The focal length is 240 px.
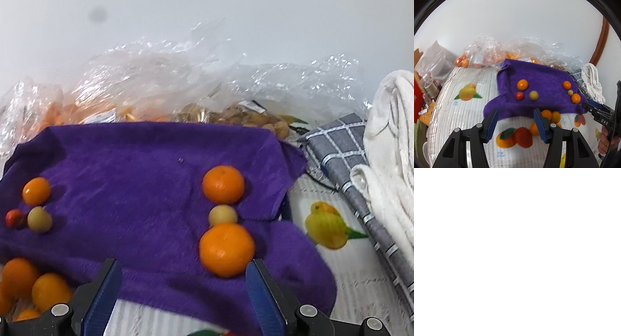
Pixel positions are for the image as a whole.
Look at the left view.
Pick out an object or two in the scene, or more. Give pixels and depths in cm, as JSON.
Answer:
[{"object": "yellow-green fruit", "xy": [39, 218], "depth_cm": 19.2}, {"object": "grey checked cloth", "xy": [385, 237], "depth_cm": 17.9}, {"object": "purple towel", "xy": [140, 169], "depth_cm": 27.9}, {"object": "small red fruit", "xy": [15, 218], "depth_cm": 19.6}, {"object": "bigger orange", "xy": [226, 249], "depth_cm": 16.4}, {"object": "small pale fruit", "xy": [223, 216], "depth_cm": 20.2}]

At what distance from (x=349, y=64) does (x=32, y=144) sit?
0.443m

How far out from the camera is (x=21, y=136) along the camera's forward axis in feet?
0.977

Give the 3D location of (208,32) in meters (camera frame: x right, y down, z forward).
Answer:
(0.007, -0.180, 0.282)

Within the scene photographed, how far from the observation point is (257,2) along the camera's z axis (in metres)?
0.306

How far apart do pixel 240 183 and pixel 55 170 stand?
0.242m

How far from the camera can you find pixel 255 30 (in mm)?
335

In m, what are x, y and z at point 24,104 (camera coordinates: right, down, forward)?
(-0.296, -0.120, 0.309)

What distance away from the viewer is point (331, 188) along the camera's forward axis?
265 millimetres

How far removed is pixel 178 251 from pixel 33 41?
1.528 ft

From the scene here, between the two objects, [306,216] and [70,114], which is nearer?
[306,216]

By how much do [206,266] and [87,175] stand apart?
0.190 meters

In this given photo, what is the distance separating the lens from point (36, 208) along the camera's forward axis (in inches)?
7.71

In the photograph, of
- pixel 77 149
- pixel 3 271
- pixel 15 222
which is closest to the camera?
pixel 3 271

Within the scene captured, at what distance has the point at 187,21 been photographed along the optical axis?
33.1 cm

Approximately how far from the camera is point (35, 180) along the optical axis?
22.4cm

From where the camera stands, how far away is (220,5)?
0.313 metres

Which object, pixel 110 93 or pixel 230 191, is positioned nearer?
pixel 230 191
